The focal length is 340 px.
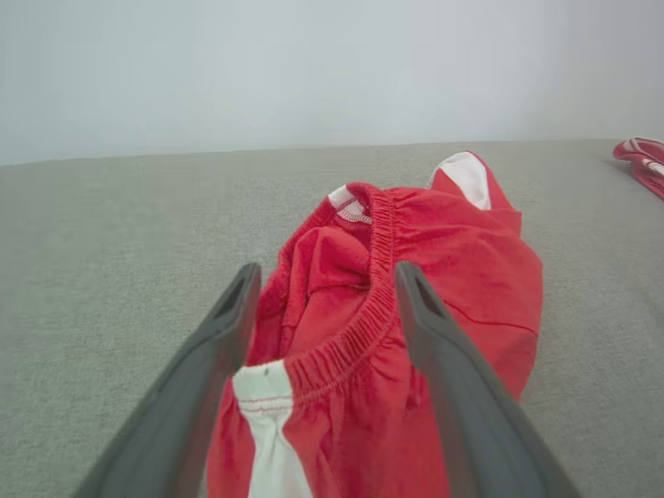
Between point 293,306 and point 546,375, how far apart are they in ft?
0.554

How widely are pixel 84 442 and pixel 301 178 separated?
0.277 meters

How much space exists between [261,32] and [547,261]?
45.4cm

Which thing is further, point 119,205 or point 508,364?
point 119,205

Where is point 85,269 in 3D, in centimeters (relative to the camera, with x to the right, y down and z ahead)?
(-18.3, 1.5, 24.2)

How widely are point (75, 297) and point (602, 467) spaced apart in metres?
0.344

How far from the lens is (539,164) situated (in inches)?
16.81

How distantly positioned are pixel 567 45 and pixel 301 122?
0.470 m

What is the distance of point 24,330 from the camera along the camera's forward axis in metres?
0.203

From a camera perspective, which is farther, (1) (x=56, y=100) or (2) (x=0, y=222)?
(1) (x=56, y=100)

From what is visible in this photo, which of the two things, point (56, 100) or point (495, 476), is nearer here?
point (495, 476)

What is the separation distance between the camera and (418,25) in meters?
0.506

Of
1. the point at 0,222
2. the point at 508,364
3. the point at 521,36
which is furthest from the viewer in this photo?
the point at 521,36

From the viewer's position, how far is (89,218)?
0.943 ft

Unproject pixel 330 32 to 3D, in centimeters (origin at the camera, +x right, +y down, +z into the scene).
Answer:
(-0.1, -30.9, 48.7)

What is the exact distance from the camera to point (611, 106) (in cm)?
67.1

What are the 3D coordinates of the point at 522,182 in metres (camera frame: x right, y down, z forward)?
(0.215, -0.075, 0.384)

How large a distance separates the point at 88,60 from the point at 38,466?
0.494m

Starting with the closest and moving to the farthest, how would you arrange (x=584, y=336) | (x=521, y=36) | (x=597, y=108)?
(x=584, y=336) < (x=521, y=36) < (x=597, y=108)

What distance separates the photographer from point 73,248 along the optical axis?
257 millimetres

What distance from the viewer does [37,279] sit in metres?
0.233

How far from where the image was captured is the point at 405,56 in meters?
0.530

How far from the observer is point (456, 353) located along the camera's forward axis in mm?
76
